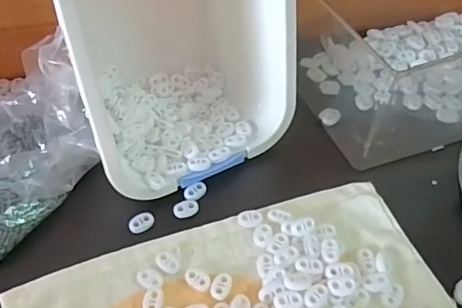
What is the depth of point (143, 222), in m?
0.423
